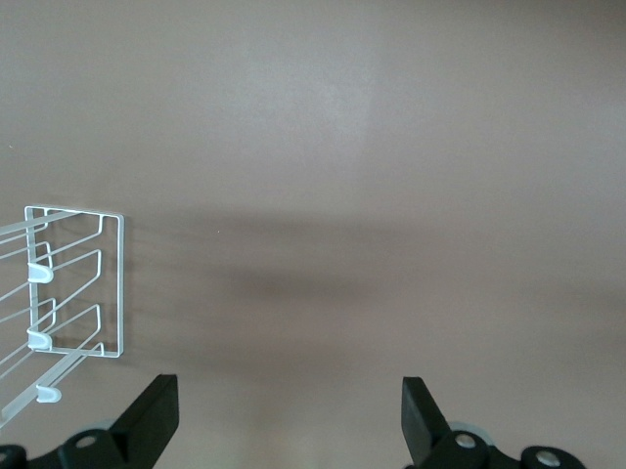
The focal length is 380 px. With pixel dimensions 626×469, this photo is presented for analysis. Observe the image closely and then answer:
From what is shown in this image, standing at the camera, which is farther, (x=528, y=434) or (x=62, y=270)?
(x=528, y=434)

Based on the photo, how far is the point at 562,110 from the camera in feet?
1.746

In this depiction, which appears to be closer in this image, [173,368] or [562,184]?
[562,184]

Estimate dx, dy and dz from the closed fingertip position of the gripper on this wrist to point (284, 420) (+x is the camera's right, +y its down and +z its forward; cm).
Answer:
(-4.4, 24.7, 47.7)

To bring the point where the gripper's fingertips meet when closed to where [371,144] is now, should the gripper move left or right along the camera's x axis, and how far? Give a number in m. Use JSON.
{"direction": "right", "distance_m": 0.088}

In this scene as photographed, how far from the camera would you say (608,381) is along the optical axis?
2.098 feet

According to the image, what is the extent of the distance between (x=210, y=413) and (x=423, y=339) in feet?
1.231

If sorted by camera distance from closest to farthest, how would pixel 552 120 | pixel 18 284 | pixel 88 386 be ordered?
1. pixel 552 120
2. pixel 18 284
3. pixel 88 386

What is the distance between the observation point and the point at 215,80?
51.2 cm

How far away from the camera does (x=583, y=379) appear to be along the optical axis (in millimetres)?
638

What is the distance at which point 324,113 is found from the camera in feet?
1.724

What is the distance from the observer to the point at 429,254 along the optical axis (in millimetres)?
578

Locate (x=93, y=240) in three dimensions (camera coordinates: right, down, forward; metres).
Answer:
(-0.331, 0.003, 0.560)

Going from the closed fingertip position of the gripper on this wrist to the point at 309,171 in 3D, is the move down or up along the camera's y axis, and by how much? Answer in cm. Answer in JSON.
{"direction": "up", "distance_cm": 15.9}

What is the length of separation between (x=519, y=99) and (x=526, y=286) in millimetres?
284

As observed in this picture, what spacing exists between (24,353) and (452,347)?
0.686m

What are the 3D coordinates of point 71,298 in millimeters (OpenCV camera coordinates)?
(-377, 92, 580)

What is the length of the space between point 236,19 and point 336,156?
0.733 feet

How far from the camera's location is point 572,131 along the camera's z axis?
1.769 feet

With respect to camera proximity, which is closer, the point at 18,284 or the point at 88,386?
the point at 18,284

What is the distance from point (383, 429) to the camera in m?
0.651

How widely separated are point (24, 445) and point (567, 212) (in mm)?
959

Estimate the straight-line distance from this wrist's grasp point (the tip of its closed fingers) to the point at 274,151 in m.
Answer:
0.418

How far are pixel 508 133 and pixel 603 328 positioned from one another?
36.5cm

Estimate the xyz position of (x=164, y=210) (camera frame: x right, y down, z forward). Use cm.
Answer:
(-22.1, -4.1, 55.2)

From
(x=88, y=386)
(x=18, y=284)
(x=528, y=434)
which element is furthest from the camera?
(x=528, y=434)

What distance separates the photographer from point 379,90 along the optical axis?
520 mm
